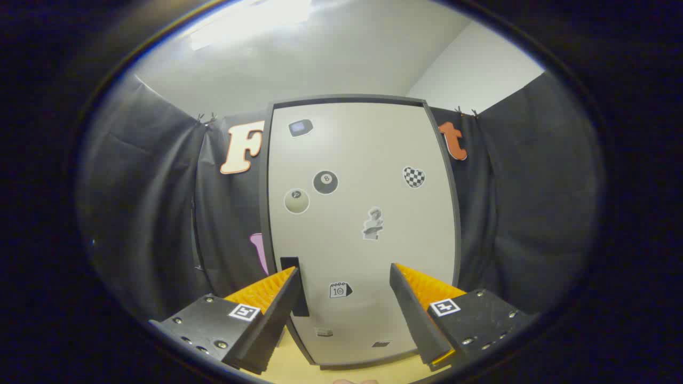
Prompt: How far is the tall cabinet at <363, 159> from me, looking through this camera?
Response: Around 291 mm

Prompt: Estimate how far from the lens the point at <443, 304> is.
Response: Around 66 mm

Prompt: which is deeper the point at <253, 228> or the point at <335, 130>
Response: The point at <253, 228>

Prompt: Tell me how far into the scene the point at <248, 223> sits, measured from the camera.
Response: Around 697 mm

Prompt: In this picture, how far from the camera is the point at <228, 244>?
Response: Around 669 mm

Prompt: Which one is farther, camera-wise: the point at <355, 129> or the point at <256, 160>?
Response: The point at <256, 160>

